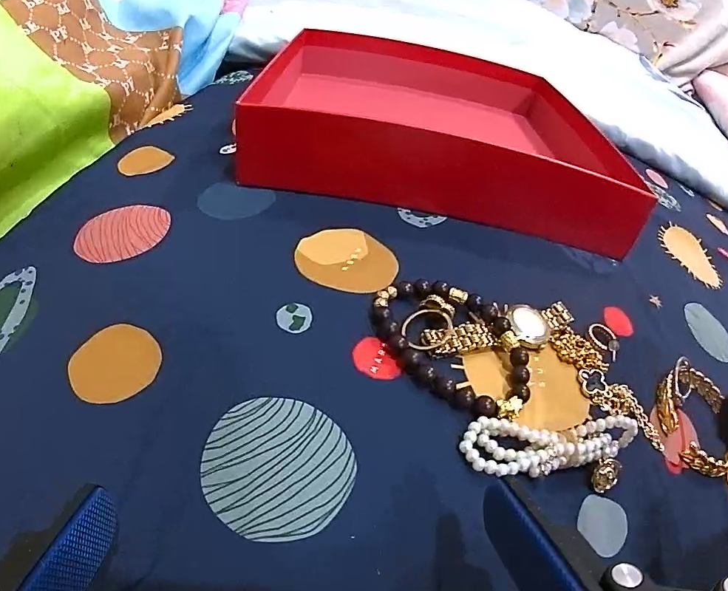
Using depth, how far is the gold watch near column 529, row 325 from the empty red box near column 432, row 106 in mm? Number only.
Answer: 266
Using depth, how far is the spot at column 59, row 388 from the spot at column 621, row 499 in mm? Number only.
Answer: 209
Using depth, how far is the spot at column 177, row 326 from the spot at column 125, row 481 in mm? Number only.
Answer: 64
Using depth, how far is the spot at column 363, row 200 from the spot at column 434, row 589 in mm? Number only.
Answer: 192
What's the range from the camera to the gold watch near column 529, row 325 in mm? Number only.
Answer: 189
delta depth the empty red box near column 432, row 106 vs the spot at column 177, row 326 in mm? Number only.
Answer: 224
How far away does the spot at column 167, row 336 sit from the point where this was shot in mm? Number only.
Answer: 155
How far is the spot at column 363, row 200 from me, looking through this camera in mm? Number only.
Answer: 244
